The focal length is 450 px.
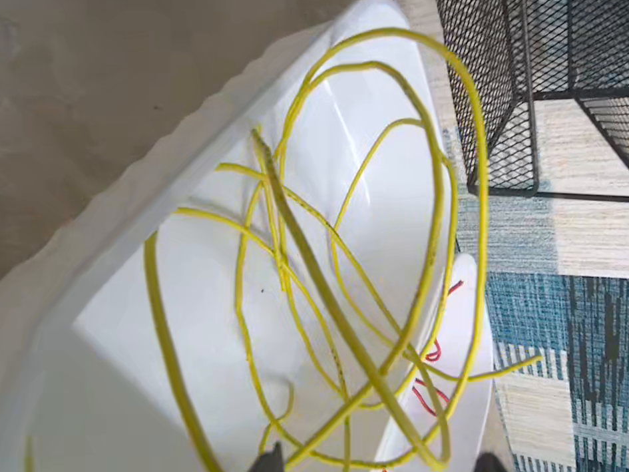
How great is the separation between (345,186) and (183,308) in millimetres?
128

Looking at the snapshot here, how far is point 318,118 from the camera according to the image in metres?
0.261

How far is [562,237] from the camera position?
448 mm

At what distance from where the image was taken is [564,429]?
0.681 metres

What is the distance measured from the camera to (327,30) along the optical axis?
169 mm

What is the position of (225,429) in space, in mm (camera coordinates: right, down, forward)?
(-41, 85, 223)

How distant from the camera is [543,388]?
0.637 m

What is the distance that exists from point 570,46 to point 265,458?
337mm

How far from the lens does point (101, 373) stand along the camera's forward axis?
176mm

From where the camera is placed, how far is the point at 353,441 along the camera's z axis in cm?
22.0

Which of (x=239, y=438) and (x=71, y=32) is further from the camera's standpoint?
(x=239, y=438)

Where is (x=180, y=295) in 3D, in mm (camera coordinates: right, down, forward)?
(-55, 23, 201)

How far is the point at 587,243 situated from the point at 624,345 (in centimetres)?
16.6

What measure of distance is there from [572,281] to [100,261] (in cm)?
50.8

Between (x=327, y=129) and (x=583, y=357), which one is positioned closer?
(x=327, y=129)

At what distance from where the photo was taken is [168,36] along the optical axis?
19.3 cm

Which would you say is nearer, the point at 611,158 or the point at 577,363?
the point at 611,158
